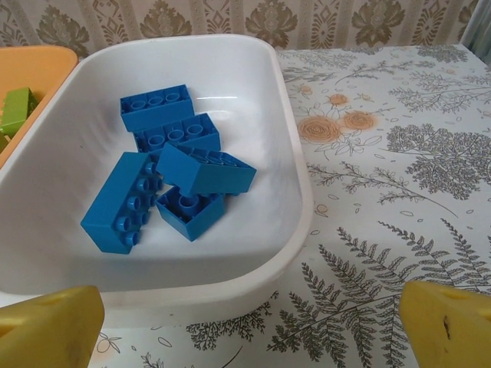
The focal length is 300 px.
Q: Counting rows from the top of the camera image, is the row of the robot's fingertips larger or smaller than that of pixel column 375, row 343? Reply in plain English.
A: The row number is smaller for the robot's fingertips.
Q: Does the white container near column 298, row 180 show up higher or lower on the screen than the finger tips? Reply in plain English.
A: In the picture, the white container near column 298, row 180 appears higher than the finger tips.
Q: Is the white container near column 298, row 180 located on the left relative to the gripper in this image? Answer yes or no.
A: no
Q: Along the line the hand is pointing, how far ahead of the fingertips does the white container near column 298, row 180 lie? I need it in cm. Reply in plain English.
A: Moving straight along its axis, the tool tip reaches the level of the white container near column 298, row 180 after 6.4 cm.
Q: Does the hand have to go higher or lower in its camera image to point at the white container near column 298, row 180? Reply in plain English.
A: In image space, the end effector points at the white container near column 298, row 180 after moving up.
